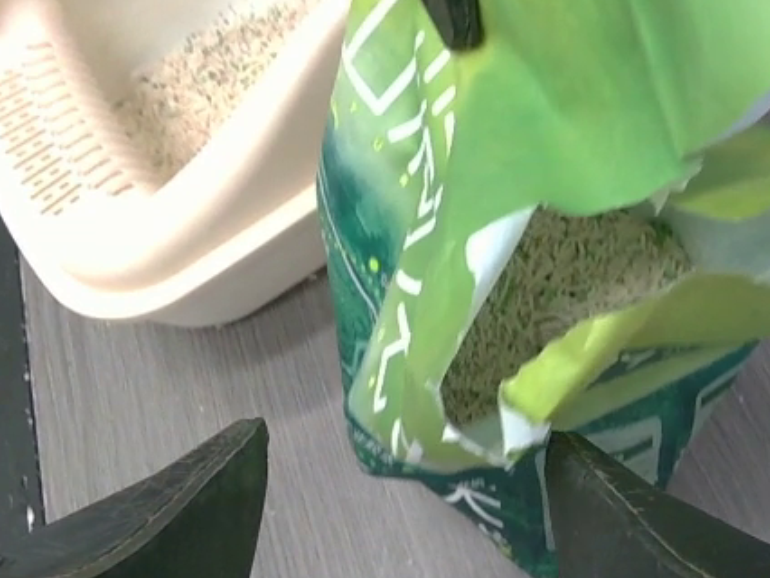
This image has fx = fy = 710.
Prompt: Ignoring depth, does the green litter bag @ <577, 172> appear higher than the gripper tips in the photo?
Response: Yes.

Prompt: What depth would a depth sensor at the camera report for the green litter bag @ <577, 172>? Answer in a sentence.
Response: Judging by eye, the green litter bag @ <577, 172> is 0.134 m from the camera.

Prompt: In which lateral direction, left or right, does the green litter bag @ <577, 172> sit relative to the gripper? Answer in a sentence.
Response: Horizontally, the green litter bag @ <577, 172> is offset from the gripper to the right.

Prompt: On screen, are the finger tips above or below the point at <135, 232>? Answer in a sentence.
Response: The finger tips appear below the point at <135, 232> in the picture.

